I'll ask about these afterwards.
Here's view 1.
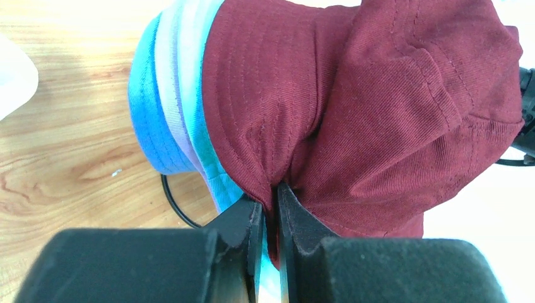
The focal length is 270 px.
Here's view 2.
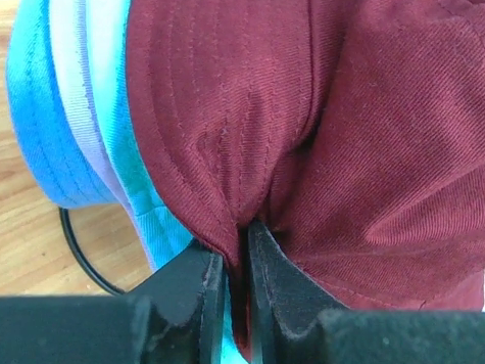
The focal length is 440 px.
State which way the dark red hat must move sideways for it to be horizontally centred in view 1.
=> left
